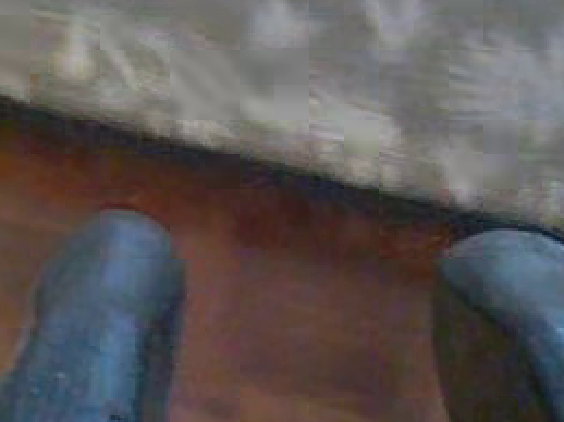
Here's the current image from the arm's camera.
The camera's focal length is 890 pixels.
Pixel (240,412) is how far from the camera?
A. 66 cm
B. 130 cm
A

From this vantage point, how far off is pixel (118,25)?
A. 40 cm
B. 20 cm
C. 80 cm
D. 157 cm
A

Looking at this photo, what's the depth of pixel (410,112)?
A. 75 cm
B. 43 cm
B

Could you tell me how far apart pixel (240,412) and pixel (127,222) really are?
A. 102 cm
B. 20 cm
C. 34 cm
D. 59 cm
D

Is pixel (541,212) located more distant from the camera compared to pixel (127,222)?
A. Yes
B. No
A

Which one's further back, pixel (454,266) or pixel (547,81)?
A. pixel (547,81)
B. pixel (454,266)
A

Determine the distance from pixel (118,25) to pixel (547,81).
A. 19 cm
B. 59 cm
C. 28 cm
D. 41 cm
A

